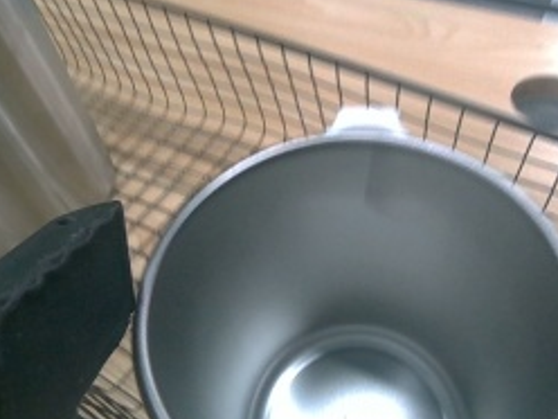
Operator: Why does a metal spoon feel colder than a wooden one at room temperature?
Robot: Metal conducts heat away from your hand faster than wood does.
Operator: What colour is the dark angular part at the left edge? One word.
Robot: Black
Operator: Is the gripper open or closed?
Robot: I can't tell, because only one dark finger-like part is visible at the left edge.
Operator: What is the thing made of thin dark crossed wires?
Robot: A wire basket or rack
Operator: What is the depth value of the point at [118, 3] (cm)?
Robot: 39.6 centimetres
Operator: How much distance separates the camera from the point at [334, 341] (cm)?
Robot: 13.2 centimetres
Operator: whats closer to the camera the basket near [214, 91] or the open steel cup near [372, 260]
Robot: the open steel cup
